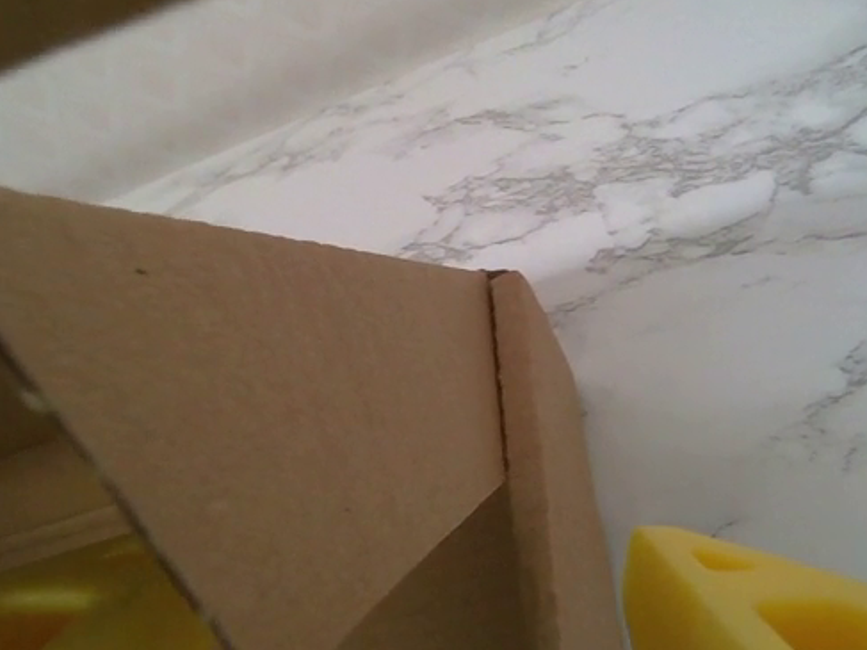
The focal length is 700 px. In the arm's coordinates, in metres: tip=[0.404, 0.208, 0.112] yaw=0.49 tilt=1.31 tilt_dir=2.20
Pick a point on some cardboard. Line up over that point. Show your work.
Cardboard: pixel (216, 349)
Where the gripper would land: (420, 559)
Gap right in the picture: about 0.003 m
Gap up in the picture: about -0.001 m
Picture right, in the arm's axes = (cos(yaw), sin(yaw)) = (cos(0.49), sin(0.49)) = (0.882, 0.471)
Picture up, in the arm's axes = (-sin(yaw), cos(yaw)) = (-0.471, 0.882)
Move = gap right * picture right + gap up * picture up = 0.003 * (0.882, 0.471) + (-0.001) * (-0.471, 0.882) = (0.003, 0.001) m
New position = tip + move = (0.404, 0.208) + (0.003, 0.001) = (0.407, 0.209) m
Length of the move = sqrt(0.003^2 + 0.001^2) = 0.003 m
Lined up before the move (within 0.02 m)? 0.003 < 0.02, so yes
